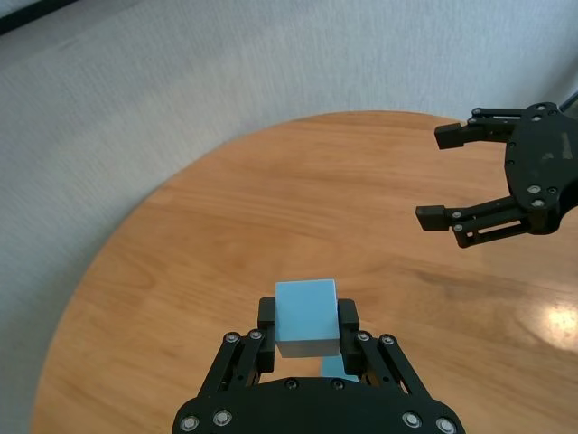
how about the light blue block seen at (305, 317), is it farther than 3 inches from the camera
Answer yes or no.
Yes.
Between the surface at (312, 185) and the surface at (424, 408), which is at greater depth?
Farther: the surface at (312, 185)
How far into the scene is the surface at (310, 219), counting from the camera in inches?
16.0 inches from the camera.
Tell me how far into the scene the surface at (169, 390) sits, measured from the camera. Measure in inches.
I'd say 12.6 inches.
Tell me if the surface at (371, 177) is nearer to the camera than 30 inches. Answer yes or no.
Yes.
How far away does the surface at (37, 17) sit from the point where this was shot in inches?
The depth is 12.9 inches.
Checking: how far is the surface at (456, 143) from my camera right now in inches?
Looks like 10.7 inches.
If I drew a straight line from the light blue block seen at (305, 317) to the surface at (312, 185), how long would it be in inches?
Best guess: 11.5 inches.
